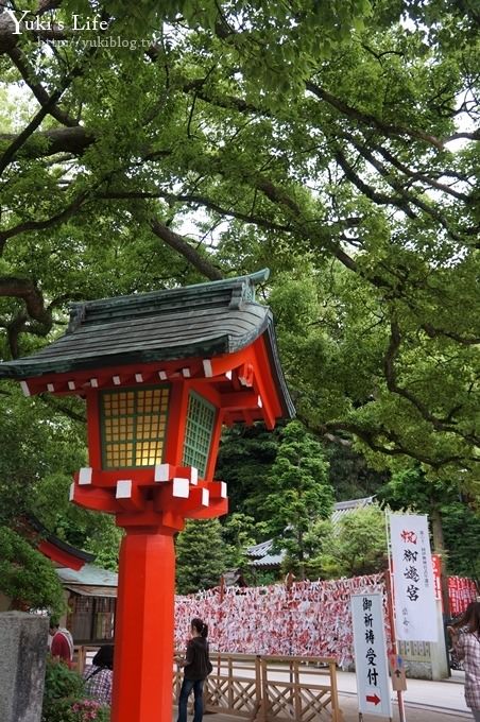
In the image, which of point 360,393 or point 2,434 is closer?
point 2,434

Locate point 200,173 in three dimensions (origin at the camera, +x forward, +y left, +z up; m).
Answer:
(8.98, 0.57, 2.70)

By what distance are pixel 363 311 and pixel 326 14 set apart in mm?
8241

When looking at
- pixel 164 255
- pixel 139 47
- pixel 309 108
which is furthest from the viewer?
pixel 164 255

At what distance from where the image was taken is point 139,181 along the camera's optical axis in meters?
8.94

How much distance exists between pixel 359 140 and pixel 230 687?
10011mm

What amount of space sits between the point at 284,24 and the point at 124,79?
377 cm

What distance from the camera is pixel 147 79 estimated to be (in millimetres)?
8734

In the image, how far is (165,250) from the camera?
12.3 meters

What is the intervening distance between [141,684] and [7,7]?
7.15m

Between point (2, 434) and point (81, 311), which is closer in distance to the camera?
point (81, 311)

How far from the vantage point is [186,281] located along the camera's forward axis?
1215 centimetres

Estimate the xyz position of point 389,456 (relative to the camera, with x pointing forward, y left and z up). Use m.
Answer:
(15.80, -3.78, -2.41)

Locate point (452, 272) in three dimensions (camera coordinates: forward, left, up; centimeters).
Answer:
(895, -305, 127)

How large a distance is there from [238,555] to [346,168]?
25006mm

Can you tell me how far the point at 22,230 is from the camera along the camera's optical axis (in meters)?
9.07

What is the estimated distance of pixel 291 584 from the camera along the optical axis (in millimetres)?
13445

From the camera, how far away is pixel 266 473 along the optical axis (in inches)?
1618

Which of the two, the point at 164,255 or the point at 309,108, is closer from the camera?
the point at 309,108

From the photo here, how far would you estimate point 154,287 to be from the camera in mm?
12500

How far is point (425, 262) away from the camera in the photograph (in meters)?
9.20

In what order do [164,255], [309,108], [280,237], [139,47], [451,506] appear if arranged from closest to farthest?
[139,47]
[309,108]
[280,237]
[164,255]
[451,506]

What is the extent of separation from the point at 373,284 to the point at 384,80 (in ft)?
9.62
